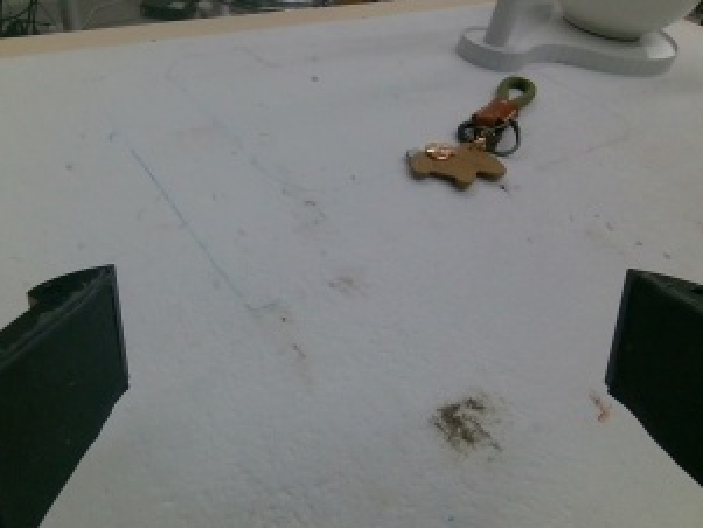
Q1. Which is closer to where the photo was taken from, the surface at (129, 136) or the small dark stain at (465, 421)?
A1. Of the surface at (129, 136) and the small dark stain at (465, 421), the shallower in depth is the small dark stain at (465, 421).

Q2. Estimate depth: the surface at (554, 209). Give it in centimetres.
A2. The estimated depth of the surface at (554, 209) from the camera is 28.7 centimetres.

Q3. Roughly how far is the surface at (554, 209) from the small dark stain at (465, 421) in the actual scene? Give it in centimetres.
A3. The real-world distance between the surface at (554, 209) and the small dark stain at (465, 421) is approximately 15.5 centimetres.

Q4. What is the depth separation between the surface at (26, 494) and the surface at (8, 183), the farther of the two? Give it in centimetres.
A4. From the camera, the surface at (8, 183) is more distant than the surface at (26, 494) by 16.5 centimetres.

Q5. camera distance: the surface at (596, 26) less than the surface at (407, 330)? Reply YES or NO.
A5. NO

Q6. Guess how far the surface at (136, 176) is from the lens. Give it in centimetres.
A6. The distance between the lens and the surface at (136, 176) is 24.5 centimetres.

